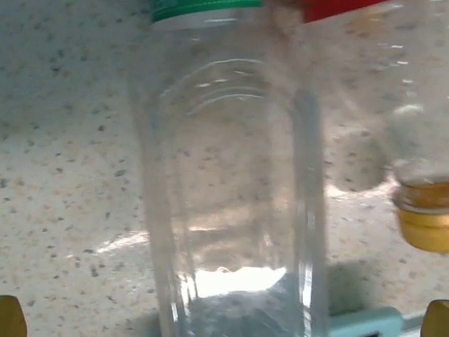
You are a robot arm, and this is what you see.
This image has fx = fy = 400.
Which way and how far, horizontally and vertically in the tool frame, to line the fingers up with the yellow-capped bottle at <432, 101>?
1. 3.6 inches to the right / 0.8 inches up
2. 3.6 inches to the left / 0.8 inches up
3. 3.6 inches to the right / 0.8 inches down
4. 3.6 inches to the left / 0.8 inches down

1. 3.6 inches to the right / 0.8 inches up

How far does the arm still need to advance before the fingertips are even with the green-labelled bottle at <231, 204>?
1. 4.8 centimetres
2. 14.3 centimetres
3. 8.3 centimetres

3. 8.3 centimetres

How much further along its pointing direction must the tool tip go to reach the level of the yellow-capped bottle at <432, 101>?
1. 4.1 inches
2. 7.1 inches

1. 4.1 inches

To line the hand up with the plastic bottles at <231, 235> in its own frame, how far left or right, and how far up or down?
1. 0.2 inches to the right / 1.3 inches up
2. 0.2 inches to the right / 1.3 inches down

2. 0.2 inches to the right / 1.3 inches down

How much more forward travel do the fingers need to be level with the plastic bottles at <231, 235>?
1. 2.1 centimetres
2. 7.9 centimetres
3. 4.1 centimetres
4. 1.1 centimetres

2. 7.9 centimetres

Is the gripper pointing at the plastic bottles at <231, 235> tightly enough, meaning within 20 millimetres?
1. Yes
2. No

2. No

